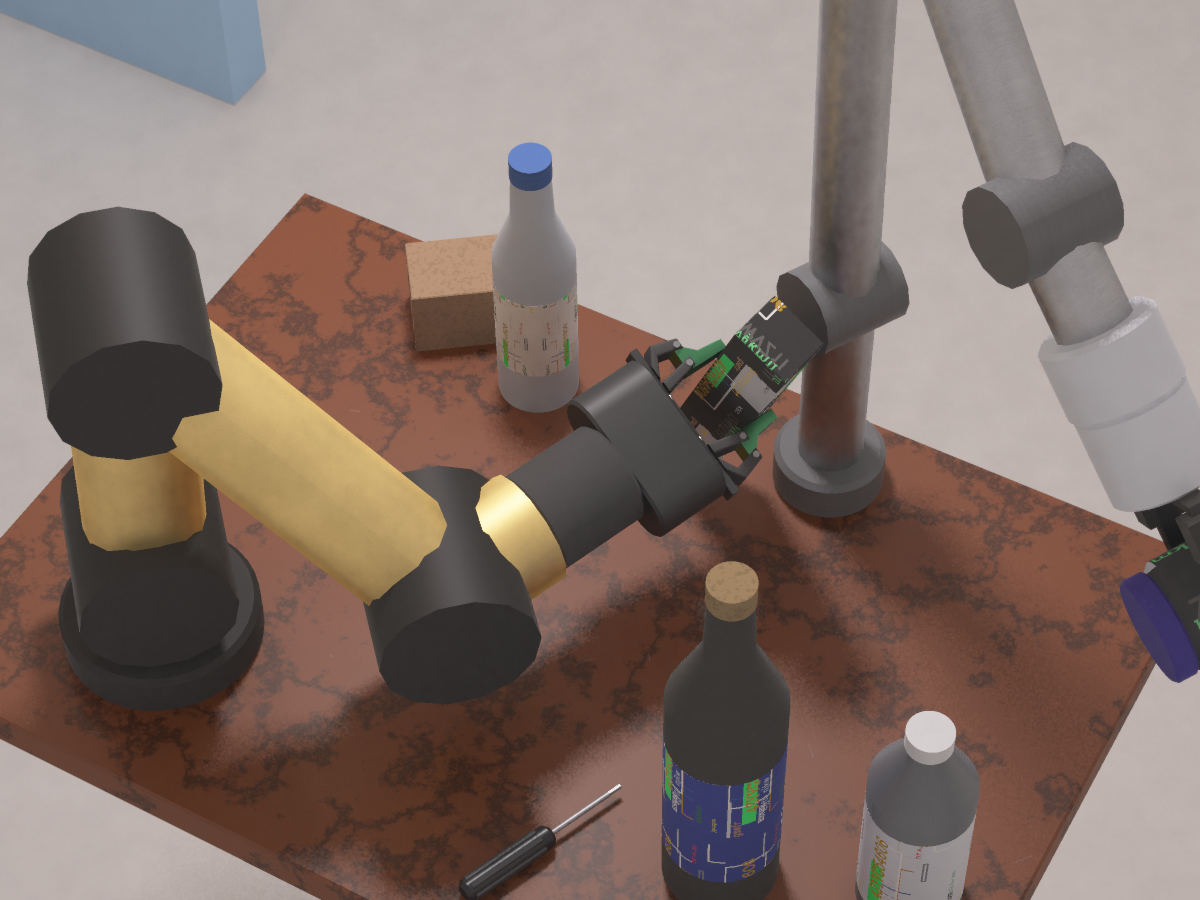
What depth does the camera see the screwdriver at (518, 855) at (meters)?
1.82 m
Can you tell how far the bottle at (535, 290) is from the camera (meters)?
1.98 m
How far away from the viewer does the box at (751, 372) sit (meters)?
1.83 m
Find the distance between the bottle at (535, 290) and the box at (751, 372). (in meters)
0.22 m
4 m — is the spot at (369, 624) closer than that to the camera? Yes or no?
yes
